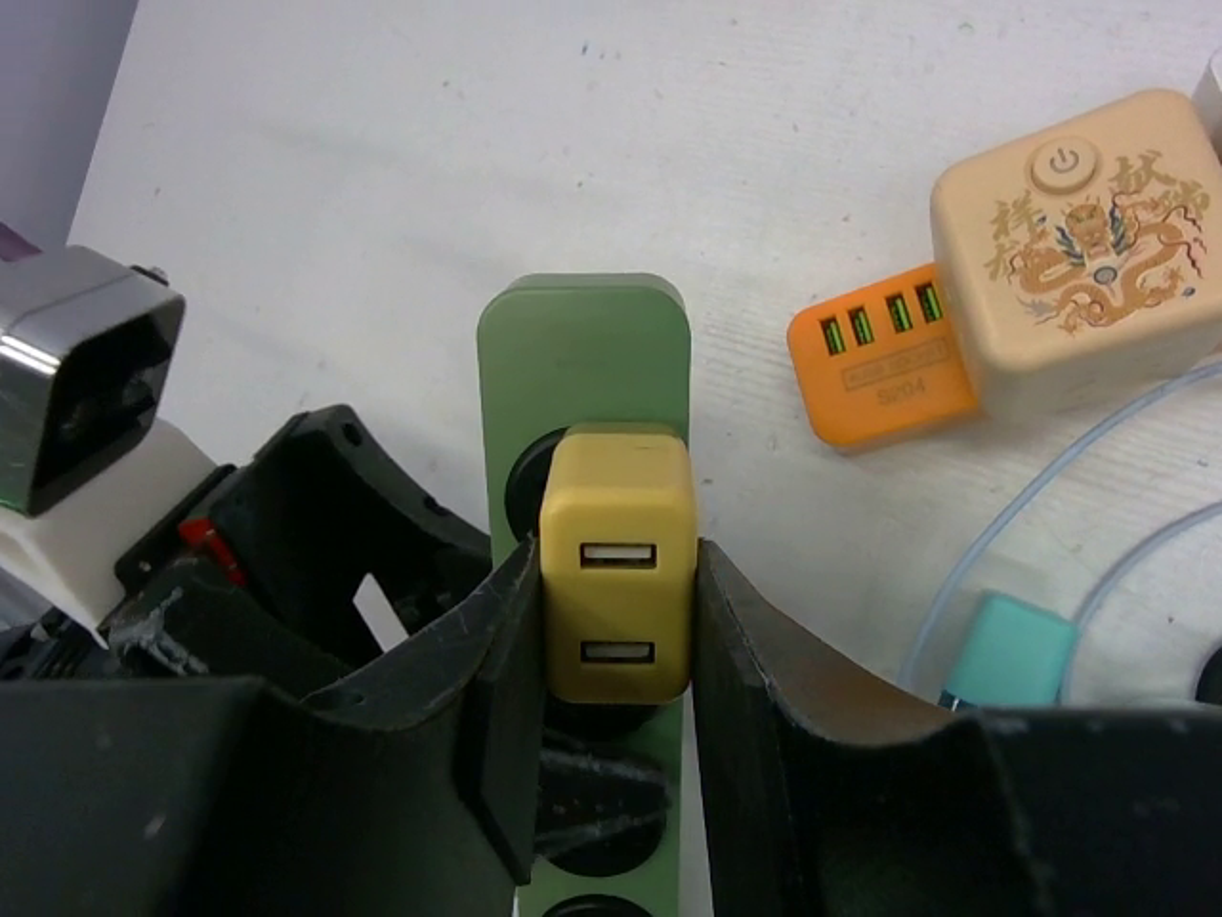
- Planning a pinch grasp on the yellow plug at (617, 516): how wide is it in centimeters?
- 2.6 centimeters.
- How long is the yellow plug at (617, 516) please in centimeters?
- 5.3 centimeters.
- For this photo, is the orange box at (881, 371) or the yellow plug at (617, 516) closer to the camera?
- The yellow plug.
